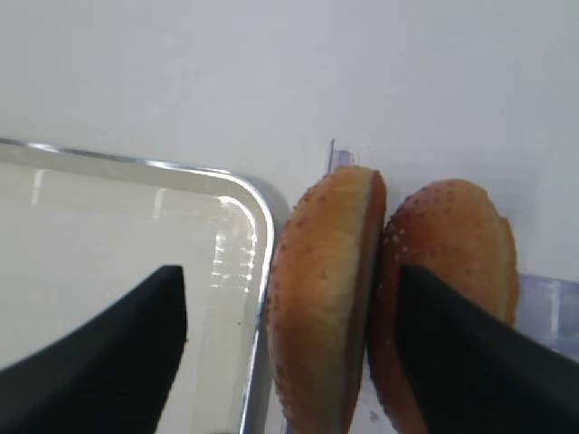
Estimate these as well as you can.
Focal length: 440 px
- distance, fingertips to the white tray near x=91, y=221: 15.2 cm
